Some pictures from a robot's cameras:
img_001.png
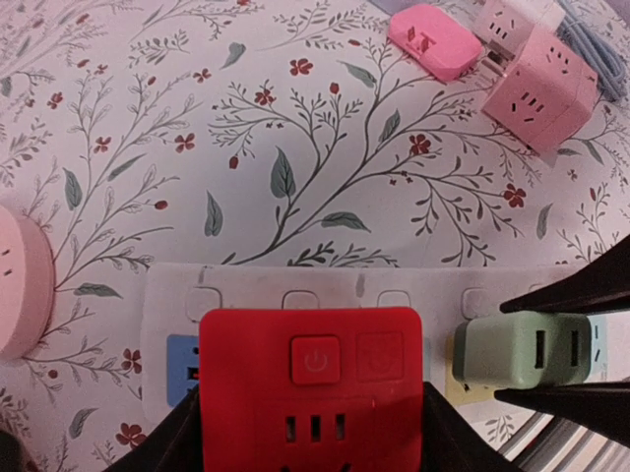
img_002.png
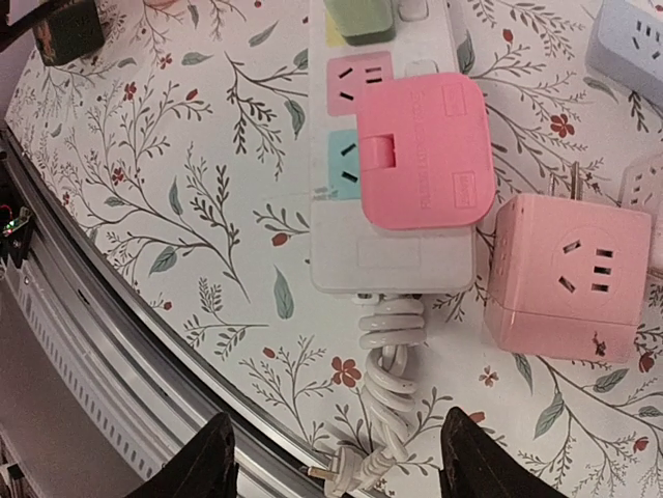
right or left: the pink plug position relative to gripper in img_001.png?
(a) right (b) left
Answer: b
